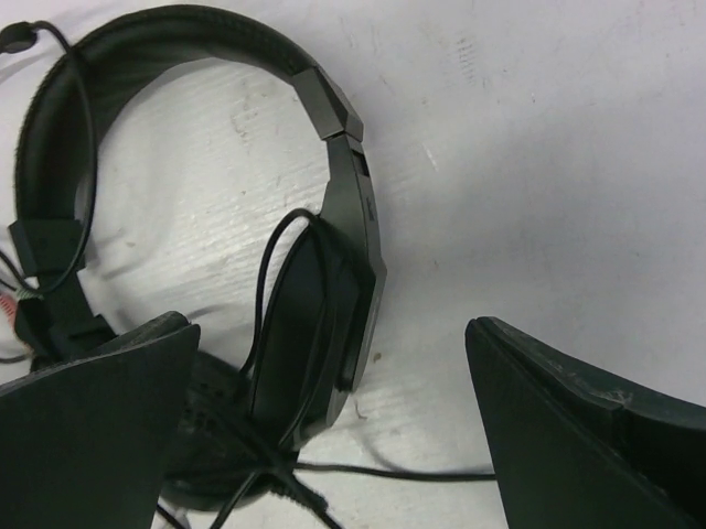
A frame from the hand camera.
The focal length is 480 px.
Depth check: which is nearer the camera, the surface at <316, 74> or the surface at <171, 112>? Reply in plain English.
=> The surface at <316, 74>, by the look of it.
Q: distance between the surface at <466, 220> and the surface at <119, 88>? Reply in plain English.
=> Roughly 16.8 cm in a straight line.
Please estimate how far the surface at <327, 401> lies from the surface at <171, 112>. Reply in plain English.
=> ~15.0 cm
